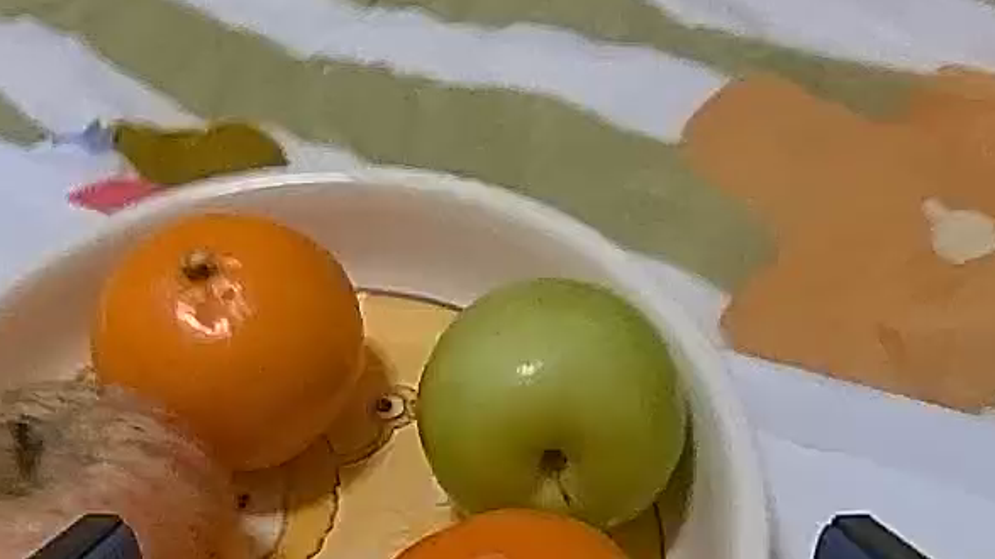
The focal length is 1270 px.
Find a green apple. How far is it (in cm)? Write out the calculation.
Pixel: (548, 390)
Opposite edges: (419, 384), (686, 414)
Apparent size = √((686 - 419)² + (414 - 384)²) = 269 px
Physical size ≈ 5.4 cm
Depth = focal length · physical size / apparent size = 1270 · 5.4 / 269 = 25.5 cm
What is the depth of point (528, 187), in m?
0.615
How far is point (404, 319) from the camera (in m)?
0.313
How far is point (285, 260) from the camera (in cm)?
27.1
